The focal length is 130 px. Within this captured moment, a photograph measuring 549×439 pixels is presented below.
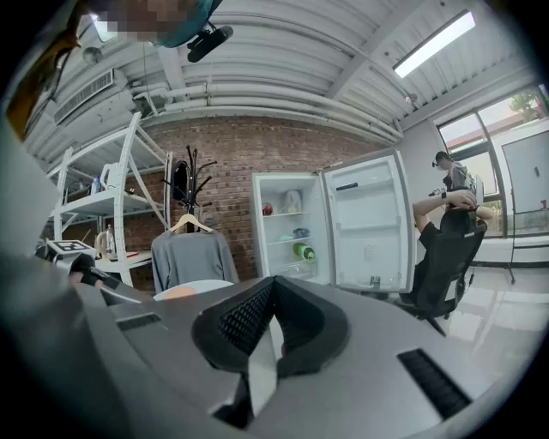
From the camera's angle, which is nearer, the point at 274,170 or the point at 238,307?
the point at 238,307

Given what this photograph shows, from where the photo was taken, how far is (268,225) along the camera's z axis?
1.187 m

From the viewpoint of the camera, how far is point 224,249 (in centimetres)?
77.3

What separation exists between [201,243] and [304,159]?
1.416m

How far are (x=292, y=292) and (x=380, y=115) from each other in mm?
2805

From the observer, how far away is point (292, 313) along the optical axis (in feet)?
0.262

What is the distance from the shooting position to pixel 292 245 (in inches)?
48.24

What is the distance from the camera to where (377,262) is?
586 millimetres

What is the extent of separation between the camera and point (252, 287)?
8.7cm

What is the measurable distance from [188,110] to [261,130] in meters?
0.863

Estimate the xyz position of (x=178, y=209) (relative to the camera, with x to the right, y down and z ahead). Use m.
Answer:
(-0.953, -0.072, 1.110)

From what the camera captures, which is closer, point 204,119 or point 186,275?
point 186,275

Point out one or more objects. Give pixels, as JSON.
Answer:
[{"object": "person", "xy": [424, 242]}]

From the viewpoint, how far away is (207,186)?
118.9cm

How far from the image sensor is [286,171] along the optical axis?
1.416m

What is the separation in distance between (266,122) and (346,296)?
6.005 feet

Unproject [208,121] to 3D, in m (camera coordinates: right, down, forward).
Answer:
(-0.799, -1.129, 1.231)

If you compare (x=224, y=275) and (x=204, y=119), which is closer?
(x=224, y=275)
